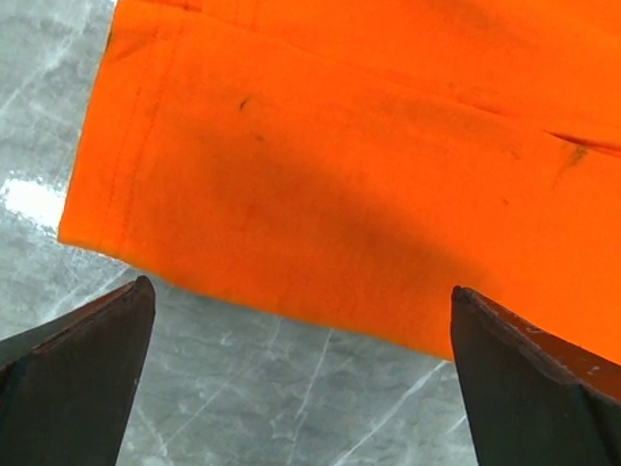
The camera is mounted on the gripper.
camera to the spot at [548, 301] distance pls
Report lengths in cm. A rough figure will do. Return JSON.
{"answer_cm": 23}
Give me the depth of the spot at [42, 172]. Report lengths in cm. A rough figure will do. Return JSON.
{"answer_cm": 19}
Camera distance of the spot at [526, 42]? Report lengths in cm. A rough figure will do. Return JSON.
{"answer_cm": 21}
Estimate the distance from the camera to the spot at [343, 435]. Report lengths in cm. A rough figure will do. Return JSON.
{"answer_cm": 24}
